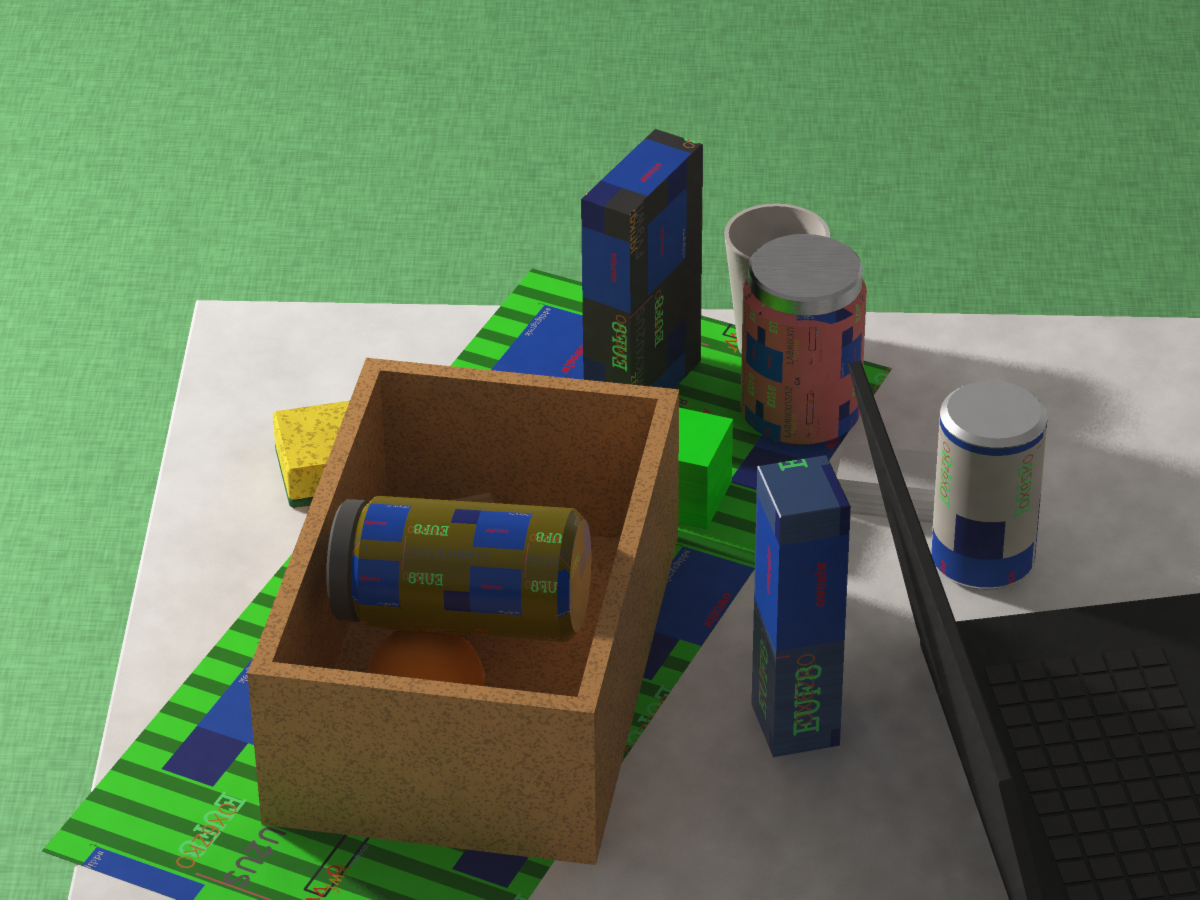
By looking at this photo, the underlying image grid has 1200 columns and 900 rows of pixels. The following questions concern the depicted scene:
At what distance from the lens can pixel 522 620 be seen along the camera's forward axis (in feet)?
6.903

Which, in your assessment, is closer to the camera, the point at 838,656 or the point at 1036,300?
the point at 838,656

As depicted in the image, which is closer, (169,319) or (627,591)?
(627,591)

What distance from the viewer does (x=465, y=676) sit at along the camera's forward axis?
2141 millimetres

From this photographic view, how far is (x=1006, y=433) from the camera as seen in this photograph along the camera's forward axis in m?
2.224

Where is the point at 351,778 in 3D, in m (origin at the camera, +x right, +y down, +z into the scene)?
(-0.144, 0.190, 2.100)

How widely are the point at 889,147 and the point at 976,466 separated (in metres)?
1.634

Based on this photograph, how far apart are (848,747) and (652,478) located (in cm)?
20.0

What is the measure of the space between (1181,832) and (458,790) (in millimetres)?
420

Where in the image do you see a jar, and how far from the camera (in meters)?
(802,338), 2.349 meters

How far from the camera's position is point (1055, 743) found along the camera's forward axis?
216.8 cm

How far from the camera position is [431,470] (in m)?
2.326

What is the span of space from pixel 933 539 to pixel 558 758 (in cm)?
35.8

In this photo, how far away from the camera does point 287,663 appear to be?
6.921 feet

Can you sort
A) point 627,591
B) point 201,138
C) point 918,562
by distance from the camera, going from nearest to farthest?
point 918,562 → point 627,591 → point 201,138

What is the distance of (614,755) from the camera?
2140 mm

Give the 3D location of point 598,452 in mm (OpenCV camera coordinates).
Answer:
(-1, 2, 2292)

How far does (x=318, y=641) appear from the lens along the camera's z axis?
7.173 feet
